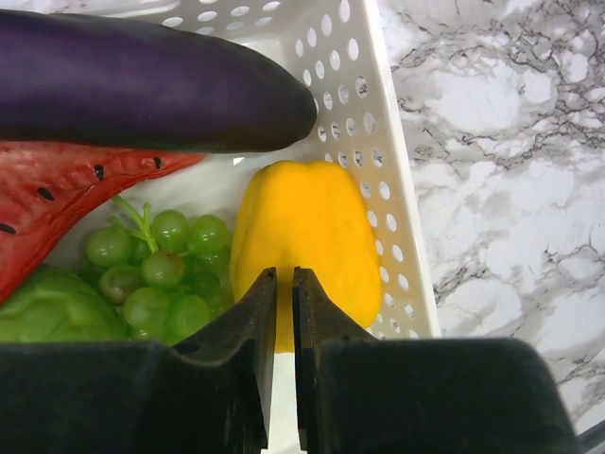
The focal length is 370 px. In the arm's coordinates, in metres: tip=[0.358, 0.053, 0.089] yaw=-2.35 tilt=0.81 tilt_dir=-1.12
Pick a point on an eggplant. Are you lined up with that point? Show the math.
Eggplant: at (95, 80)
Where the gripper would land, going straight down: (289, 277)
Gap right in the image ~ -0.065 m
Gap up in the image ~ 0.071 m
Image right, in the arm's axes = (cos(yaw), sin(yaw)) = (cos(-2.35), sin(-2.35)) = (-0.703, -0.711)
Image up, in the arm's axes = (-sin(yaw), cos(yaw)) = (0.711, -0.703)
Move = gap right * image right + gap up * image up = -0.065 * (-0.703, -0.711) + 0.071 * (0.711, -0.703) = (0.096, -0.004) m
New position = tip + move = (0.358, 0.053) + (0.096, -0.004) = (0.454, 0.049) m
Distance to move = sqrt(0.096**2 + (-0.004)**2) = 0.096 m
Lined up (within 0.02 m)? 0.096 >= 0.02, so no
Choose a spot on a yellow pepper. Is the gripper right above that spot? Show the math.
Yellow pepper: at (301, 218)
Where the gripper would land, going straight down: (289, 277)
Gap right in the image ~ 0.008 m
Gap up in the image ~ 0.023 m
Image right, in the arm's axes = (cos(yaw), sin(yaw)) = (cos(-2.35), sin(-2.35)) = (-0.703, -0.711)
Image up, in the arm's axes = (-sin(yaw), cos(yaw)) = (0.711, -0.703)
Move = gap right * image right + gap up * image up = 0.008 * (-0.703, -0.711) + 0.023 * (0.711, -0.703) = (0.011, -0.022) m
New position = tip + move = (0.358, 0.053) + (0.011, -0.022) = (0.369, 0.031) m
Distance to move = sqrt(0.011**2 + (-0.022)**2) = 0.025 m
Lined up (within 0.02 m)? 0.025 >= 0.02, so no
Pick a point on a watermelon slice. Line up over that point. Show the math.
Watermelon slice: at (53, 183)
Where the gripper would land, going straight down: (289, 277)
Gap right in the image ~ -0.087 m
Gap up in the image ~ 0.040 m
Image right, in the arm's axes = (cos(yaw), sin(yaw)) = (cos(-2.35), sin(-2.35)) = (-0.703, -0.711)
Image up, in the arm's axes = (-sin(yaw), cos(yaw)) = (0.711, -0.703)
Move = gap right * image right + gap up * image up = -0.087 * (-0.703, -0.711) + 0.040 * (0.711, -0.703) = (0.090, 0.034) m
New position = tip + move = (0.358, 0.053) + (0.090, 0.034) = (0.448, 0.087) m
Distance to move = sqrt(0.090**2 + 0.034**2) = 0.096 m
Already lined up (within 0.02 m)? 0.096 >= 0.02, so no
